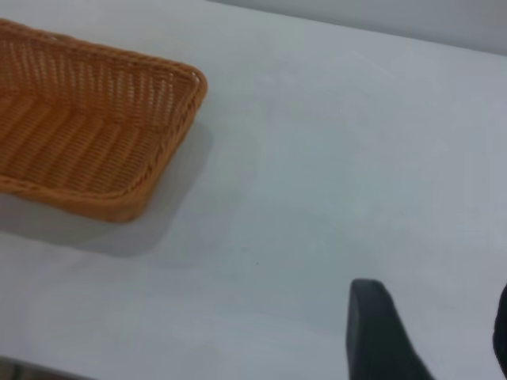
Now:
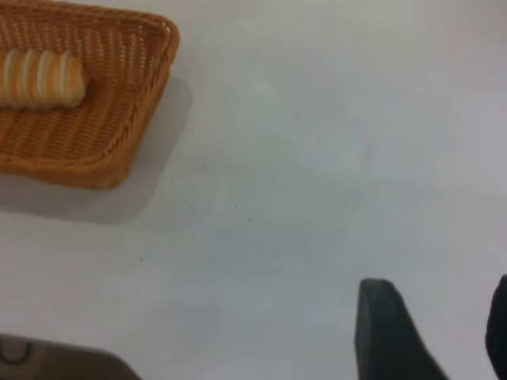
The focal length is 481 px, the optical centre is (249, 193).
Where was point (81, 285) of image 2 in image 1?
[89, 316]
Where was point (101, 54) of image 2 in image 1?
[130, 95]
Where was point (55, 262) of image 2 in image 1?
[65, 291]
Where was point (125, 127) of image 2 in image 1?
[149, 166]
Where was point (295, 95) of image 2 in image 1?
[310, 148]
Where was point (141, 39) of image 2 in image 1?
[170, 85]
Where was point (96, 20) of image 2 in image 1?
[130, 65]
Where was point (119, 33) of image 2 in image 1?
[150, 78]
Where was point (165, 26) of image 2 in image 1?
[195, 76]
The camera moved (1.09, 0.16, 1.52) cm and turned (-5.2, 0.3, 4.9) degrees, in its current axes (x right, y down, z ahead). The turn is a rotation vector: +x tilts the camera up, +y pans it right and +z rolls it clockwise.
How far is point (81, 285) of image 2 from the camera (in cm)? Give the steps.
In image 1: (89, 316)
Lens distortion: small
Without the rotation = (89, 316) rotated by (5.2, -0.3, -4.9) degrees = (98, 284)
Disparity in x = 98 - 81 = 17 px
Pixels from centre = 98 - 249 = -151 px
Depth = (focal length * move right - pixels from centre * move ahead) / disparity = (481 * 1.09 - (-151) * 1.52) / 17 = (524.29 - (-229.52)) / 17 = 753.81 / 17 = 44.3 cm
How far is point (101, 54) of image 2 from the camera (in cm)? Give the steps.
In image 1: (130, 95)
Lens distortion: small
Without the rotation = (130, 95) rotated by (5.2, -0.3, -4.9) degrees = (115, 59)
Disparity in x = 115 - 101 = 14 px
Pixels from centre = 115 - 249 = -134 px
Depth = (focal length * move right - pixels from centre * move ahead) / disparity = (481 * 1.09 - (-134) * 1.52) / 14 = (524.29 - (-203.68)) / 14 = 727.97 / 14 = 52.0 cm
